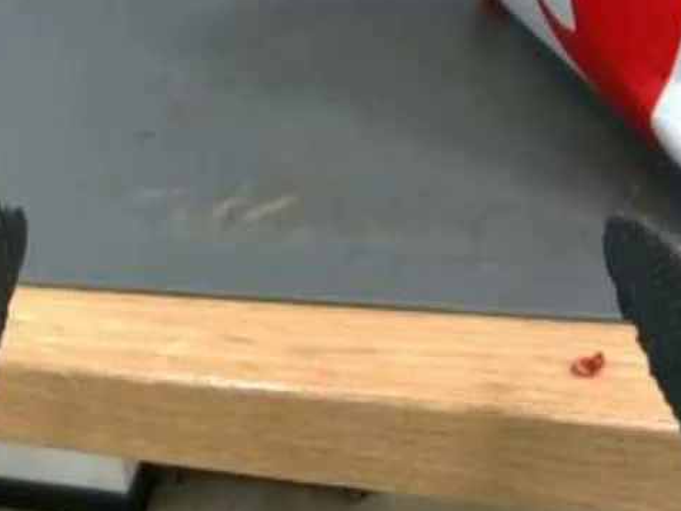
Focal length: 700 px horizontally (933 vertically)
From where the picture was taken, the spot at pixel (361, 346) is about 20.4 cm away.
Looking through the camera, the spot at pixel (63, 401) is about 20.5 cm away.
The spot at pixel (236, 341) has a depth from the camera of 20.6 cm.
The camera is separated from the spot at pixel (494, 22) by 41.0 cm.
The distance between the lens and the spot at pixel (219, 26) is 43.0 cm.
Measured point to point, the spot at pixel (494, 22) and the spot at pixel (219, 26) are 16.6 cm apart.
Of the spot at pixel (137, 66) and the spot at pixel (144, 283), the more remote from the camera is the spot at pixel (137, 66).
